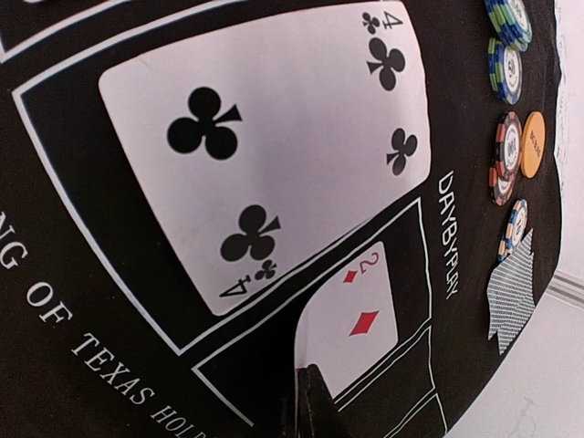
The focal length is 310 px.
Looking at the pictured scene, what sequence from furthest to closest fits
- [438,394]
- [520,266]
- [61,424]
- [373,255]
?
[520,266]
[438,394]
[373,255]
[61,424]

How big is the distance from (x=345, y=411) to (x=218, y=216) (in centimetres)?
11.0

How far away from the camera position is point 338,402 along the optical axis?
11.3 cm

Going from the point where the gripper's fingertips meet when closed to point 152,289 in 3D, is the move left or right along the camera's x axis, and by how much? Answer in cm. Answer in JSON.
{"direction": "left", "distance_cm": 3.2}

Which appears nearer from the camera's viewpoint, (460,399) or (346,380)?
(346,380)

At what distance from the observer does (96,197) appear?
0.05 meters

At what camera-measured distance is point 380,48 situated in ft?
0.25

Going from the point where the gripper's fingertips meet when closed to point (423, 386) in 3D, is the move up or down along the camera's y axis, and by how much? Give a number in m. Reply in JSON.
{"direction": "down", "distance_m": 0.053}

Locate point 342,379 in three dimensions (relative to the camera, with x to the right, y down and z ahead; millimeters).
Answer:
(19, 63, 110)

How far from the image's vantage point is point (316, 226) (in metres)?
0.08

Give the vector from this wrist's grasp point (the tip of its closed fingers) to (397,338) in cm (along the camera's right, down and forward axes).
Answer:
(4.4, 0.1, 3.0)

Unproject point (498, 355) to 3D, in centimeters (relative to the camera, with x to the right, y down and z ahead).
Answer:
(17.6, 11.8, 20.9)

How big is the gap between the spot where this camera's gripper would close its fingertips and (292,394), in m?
0.02

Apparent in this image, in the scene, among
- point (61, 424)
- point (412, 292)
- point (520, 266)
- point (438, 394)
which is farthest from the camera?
point (520, 266)

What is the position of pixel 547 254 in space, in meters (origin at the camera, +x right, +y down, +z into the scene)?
(0.270, 0.039, 0.252)

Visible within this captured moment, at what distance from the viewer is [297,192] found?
0.07 m

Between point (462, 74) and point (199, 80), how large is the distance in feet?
0.35

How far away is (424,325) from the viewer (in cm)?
13.7

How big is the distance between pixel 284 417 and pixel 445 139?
10.8 centimetres

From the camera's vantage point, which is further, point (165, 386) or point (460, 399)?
point (460, 399)

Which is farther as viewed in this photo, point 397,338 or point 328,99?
point 397,338

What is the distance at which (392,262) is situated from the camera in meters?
0.11

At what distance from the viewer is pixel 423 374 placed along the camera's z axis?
158mm

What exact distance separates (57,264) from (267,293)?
0.05m

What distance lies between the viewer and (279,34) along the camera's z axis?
60 millimetres

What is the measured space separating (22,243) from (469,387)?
0.935 ft
